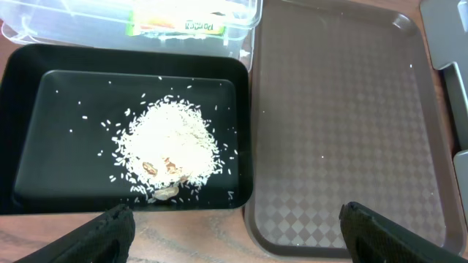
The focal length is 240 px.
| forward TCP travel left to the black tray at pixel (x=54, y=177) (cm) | 14 |
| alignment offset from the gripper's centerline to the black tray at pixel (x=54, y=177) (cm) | 20 to the left; 9 down |
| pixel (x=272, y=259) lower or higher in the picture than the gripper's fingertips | lower |
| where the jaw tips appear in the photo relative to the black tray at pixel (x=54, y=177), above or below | below |
